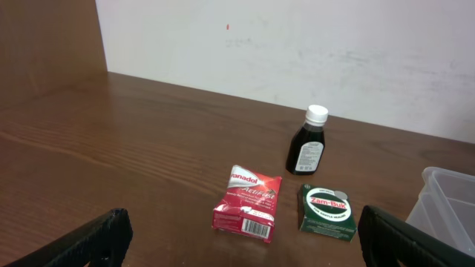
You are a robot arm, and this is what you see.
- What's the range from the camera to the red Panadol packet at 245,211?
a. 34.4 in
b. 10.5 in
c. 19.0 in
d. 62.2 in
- b
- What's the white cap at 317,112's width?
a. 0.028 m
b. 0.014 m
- a
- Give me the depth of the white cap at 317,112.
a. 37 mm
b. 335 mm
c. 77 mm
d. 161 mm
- b
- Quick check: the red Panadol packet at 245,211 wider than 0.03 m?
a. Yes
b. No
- a
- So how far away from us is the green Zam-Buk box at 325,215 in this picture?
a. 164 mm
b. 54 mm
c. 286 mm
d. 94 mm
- c
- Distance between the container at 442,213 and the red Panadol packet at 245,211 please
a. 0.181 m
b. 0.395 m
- a
